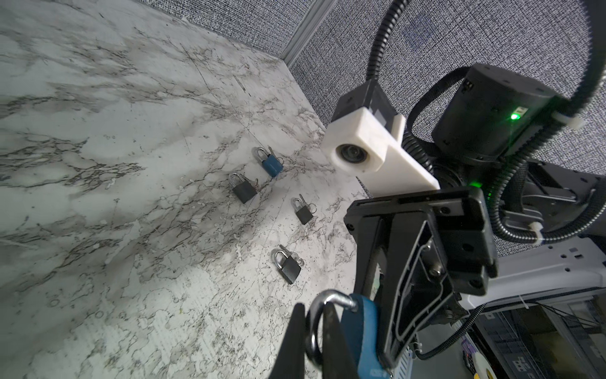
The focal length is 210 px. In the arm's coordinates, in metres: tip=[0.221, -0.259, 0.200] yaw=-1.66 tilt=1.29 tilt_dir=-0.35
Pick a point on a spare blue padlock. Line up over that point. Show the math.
Spare blue padlock: pixel (273, 165)
Where the gripper would land: (310, 317)
Offset right in the picture ≈ 0.064 m (measured parallel to the ground, though from here the point appears left of the landing spot)
Offset up in the picture ≈ 0.294 m
Picture right, in the arm's axes = (cos(yaw), sin(yaw)) = (cos(-1.66), sin(-1.66)) = (-0.089, -0.996)
Picture up, in the arm's axes = (-sin(yaw), cos(yaw)) = (0.996, -0.089)
Move = offset right × picture right + offset up × picture up = 0.064 × (-0.089, -0.996) + 0.294 × (0.996, -0.089) = (0.287, -0.090) m
Target = tip + move = (0.221, -0.259) + (0.287, -0.090) = (0.508, -0.349) m
Length of the move = √(0.287² + (-0.090)²) = 0.301 m
Lined up to begin with (within 0.02 m)? 0.301 ≥ 0.02, so no
